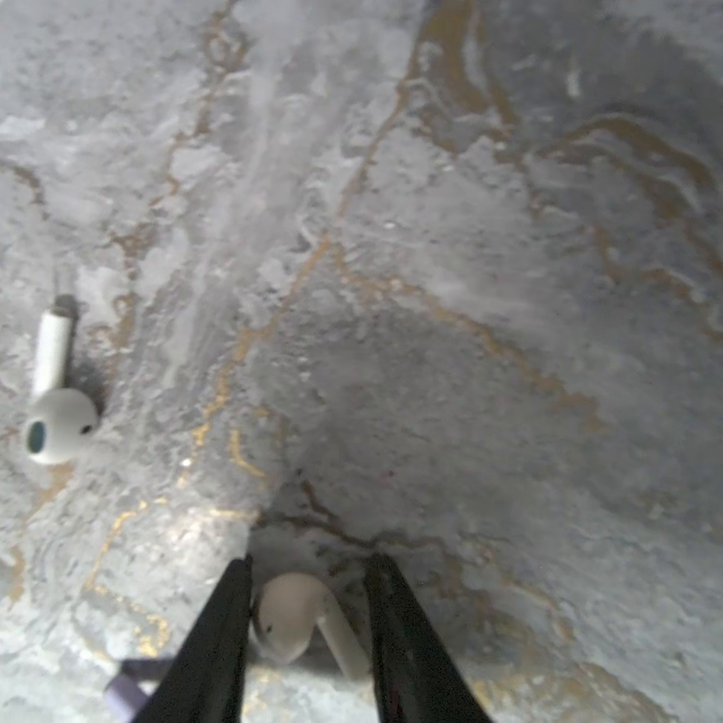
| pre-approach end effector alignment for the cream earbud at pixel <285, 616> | 0.5 centimeters to the left; 0.4 centimeters down |
